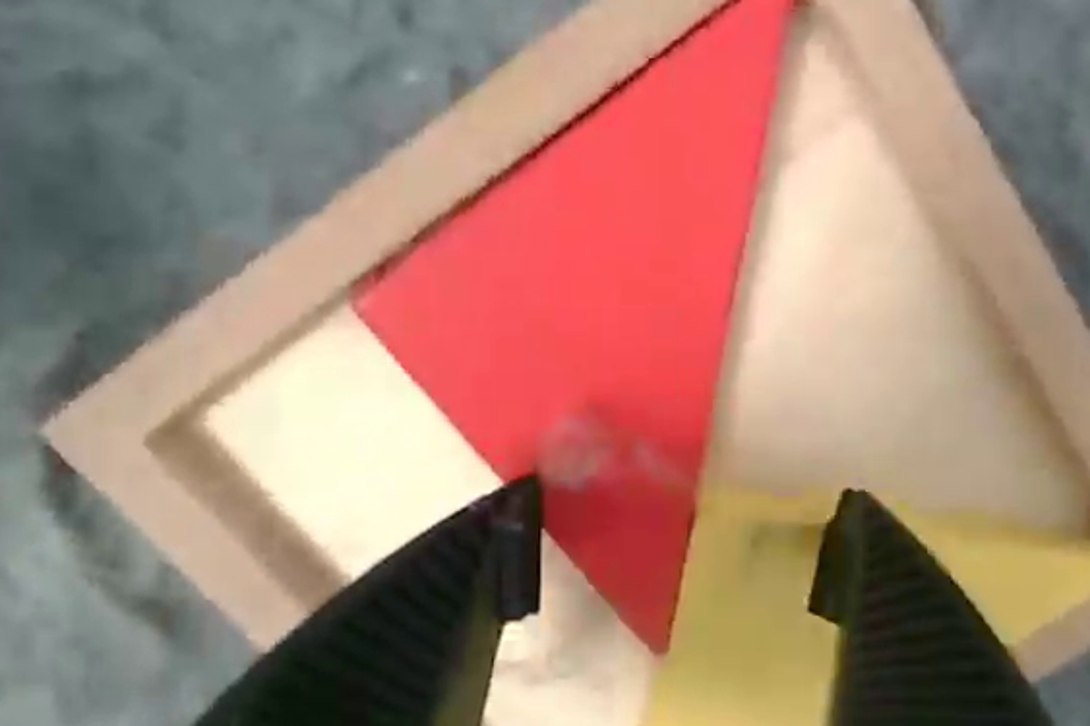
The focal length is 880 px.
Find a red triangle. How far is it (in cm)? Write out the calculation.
Location: (572, 299)
Endpoints: (417, 246), (728, 308)
Size in the image = sqrt((728 - 417)^2 + (308 - 246)^2) = 317 px
Actual size ≈ 4.4 cm
Depth = focal length * actual size / size in the image = 880 * 4.4 / 317 = 12.2 cm
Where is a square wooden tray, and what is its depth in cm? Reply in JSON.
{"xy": [132, 436], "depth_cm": 12.1}
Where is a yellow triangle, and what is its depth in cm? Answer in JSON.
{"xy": [744, 682], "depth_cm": 14.3}
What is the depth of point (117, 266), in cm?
12.0
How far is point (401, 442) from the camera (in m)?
0.13
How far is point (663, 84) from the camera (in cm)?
11.3
